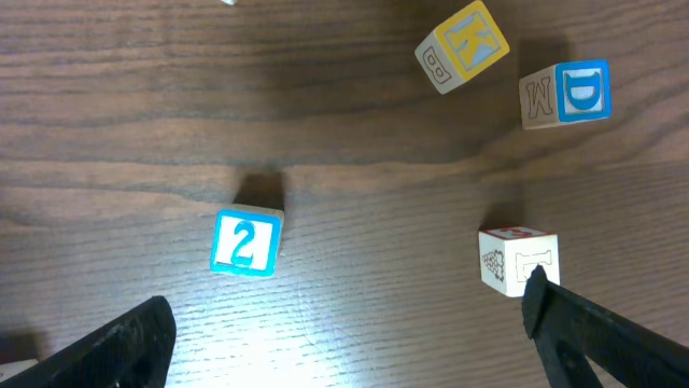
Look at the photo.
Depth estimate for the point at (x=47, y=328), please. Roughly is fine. 183 millimetres
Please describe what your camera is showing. The picture looks down at a dark wood-grain surface with letter and number blocks scattered across it, a patch of glare near the bottom, and black gripper fingers at the lower edges.
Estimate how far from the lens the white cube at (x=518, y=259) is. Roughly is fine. 179 millimetres
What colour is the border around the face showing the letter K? The border around the K is yellow.
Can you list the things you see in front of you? I see several alphabet blocks, a wooden surface, and the two dark fingers of a gripper.
